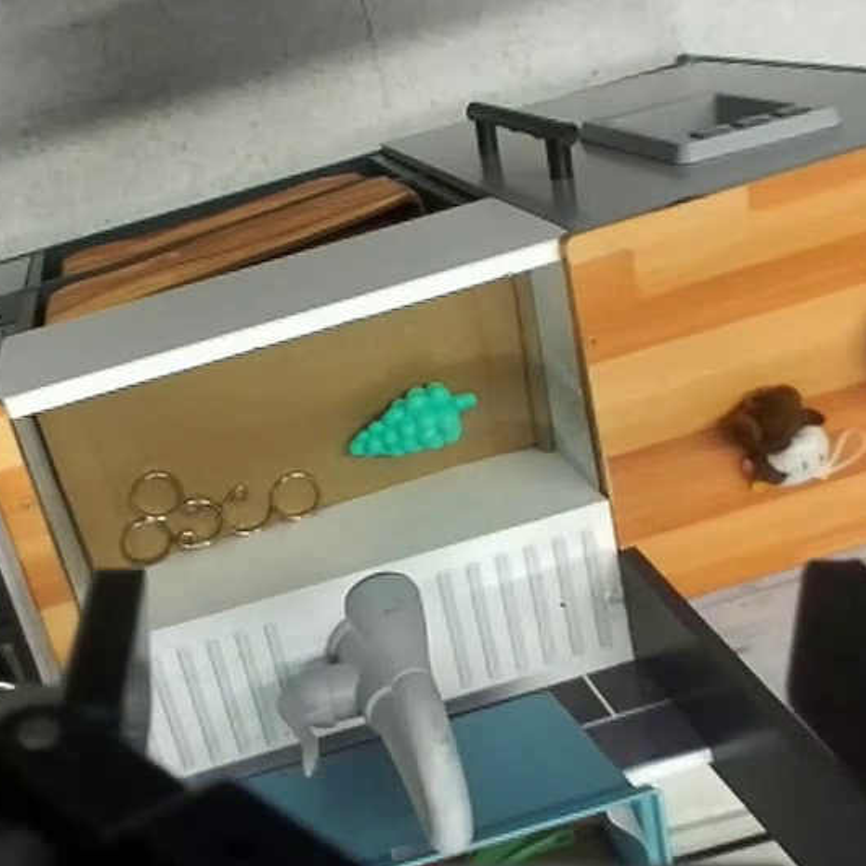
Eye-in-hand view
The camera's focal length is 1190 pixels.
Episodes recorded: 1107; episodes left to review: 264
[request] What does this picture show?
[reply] It shows a toy-like kitchen sink with a few small objects in and beside it, viewed from a gripper-mounted camera.
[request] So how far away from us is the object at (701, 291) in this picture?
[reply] Roughly 26.6 inches.
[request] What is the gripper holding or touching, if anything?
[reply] The gripper does not appear to be holding anything.
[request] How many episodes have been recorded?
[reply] 1107 episodes have been recorded.
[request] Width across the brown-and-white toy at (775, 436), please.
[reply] Roughly 2.0 inches.
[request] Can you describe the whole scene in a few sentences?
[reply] A toy-like kitchen unit is seen at a tilt, with a sink basin, a grey faucet and wood-patterned counters. In the basin are a green grape-shaped toy and a curly gold-coloured metal object, while a brown-and-white plush toy lies on the counter to the right. Dark gripper parts show at the bottom corners, and a grey concrete-like surface fills the top.
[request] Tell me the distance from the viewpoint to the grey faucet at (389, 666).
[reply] Roughly 23.9 inches.
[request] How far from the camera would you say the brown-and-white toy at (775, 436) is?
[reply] Roughly 26.2 inches.
